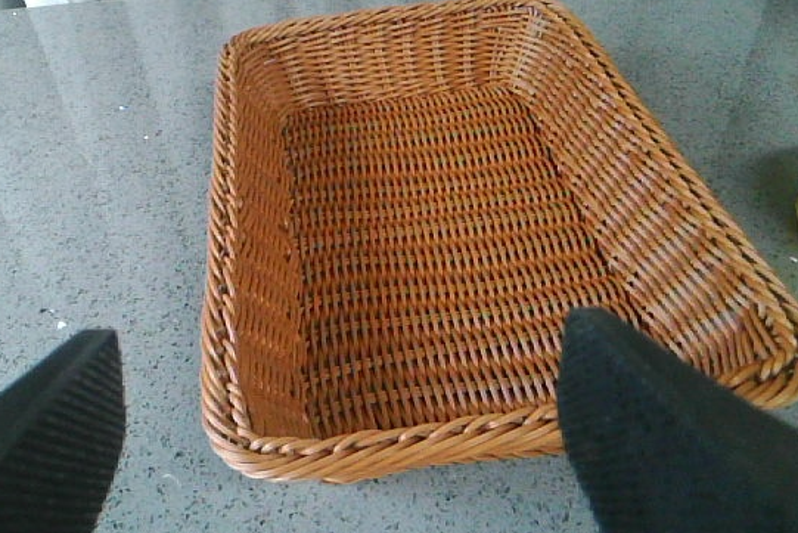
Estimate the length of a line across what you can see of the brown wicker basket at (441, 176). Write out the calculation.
Physical size ≈ 23.9 cm
Edges: (209, 266), (711, 195)
Size in pixels = √((711 − 209)² + (266 − 195)²) = 507 px
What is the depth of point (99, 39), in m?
0.643
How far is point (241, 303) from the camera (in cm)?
32.0
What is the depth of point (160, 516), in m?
0.312
